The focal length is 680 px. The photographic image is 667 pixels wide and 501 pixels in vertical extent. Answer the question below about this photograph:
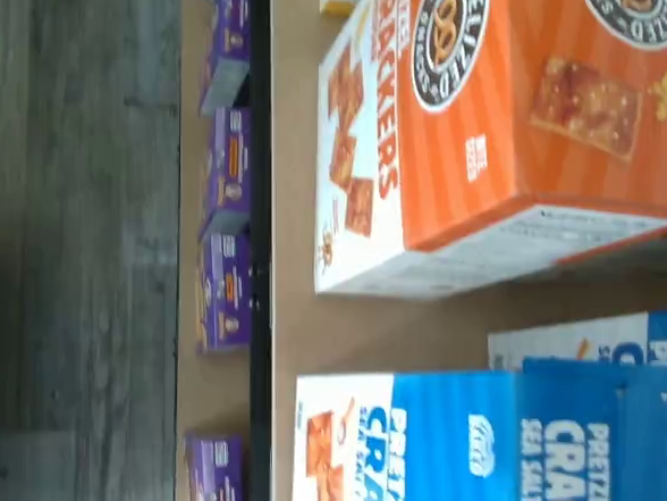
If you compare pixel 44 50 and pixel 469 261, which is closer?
pixel 469 261

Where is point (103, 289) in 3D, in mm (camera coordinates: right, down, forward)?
(-351, 59, 1048)

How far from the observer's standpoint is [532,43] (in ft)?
0.66

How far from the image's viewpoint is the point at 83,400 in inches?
39.63

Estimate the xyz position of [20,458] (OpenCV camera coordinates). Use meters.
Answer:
(-0.441, 0.293, 0.967)

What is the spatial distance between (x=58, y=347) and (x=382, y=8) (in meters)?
0.86

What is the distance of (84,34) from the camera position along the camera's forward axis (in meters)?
1.12

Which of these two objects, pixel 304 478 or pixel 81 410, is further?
pixel 81 410

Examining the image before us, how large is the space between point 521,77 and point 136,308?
940 mm

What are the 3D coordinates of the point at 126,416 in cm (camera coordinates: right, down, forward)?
(-30.8, 24.7, 101.9)

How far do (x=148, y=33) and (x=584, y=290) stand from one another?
0.94m

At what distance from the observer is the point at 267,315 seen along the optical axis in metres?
0.41

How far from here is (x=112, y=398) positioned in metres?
1.02

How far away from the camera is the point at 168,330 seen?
3.487 ft

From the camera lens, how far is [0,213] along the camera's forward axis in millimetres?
1027

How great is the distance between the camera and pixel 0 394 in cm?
97.6

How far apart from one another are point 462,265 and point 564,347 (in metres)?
0.09

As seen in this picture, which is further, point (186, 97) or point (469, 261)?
point (186, 97)

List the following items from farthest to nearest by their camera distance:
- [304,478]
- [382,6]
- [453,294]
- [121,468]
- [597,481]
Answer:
[121,468] → [453,294] → [304,478] → [382,6] → [597,481]

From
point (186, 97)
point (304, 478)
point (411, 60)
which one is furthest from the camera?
point (186, 97)

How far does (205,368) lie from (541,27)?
85.4cm

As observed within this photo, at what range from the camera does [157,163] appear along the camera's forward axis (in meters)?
1.11

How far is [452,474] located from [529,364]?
4.7 centimetres
